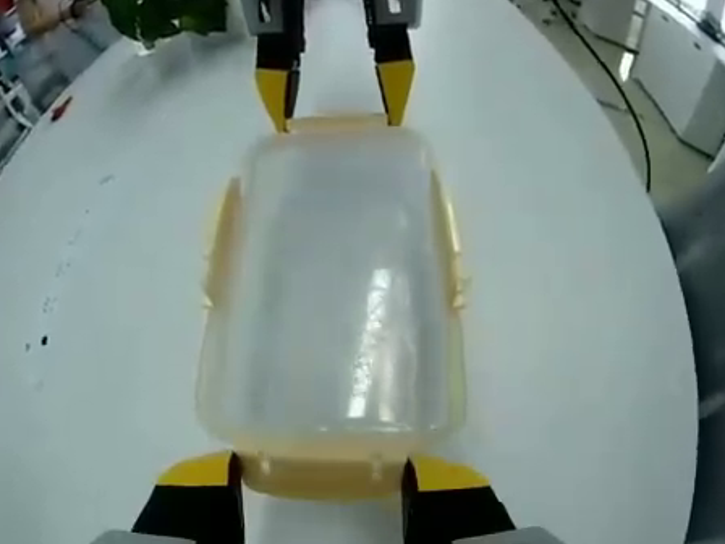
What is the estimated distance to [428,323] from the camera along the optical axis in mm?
210

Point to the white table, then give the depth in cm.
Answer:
(41, 230), 29.9 cm

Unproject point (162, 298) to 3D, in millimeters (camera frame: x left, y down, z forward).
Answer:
(154, 19, 234)

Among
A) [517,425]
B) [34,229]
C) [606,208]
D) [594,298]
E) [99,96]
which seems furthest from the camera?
[99,96]

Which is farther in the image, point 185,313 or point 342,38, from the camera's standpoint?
point 342,38

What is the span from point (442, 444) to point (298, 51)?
24.4cm

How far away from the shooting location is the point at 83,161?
35.6 centimetres

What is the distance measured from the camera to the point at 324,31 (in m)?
0.443

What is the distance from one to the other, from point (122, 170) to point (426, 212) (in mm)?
346

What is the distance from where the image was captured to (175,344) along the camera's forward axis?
215 mm

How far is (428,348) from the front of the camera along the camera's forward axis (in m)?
0.202

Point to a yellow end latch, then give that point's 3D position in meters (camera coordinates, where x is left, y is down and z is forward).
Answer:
(324, 473), at (0.012, 0.071, 0.107)

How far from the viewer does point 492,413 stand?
0.183 metres

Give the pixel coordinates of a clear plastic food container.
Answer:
[330, 285]

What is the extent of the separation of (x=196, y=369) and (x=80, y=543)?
0.196m

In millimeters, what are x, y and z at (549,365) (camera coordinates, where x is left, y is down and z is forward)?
(-122, 57, 193)

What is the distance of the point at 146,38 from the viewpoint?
0.411 meters

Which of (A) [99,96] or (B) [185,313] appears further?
(A) [99,96]

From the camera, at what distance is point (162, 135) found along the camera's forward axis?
13.56 inches

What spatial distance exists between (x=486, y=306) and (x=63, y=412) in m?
0.344
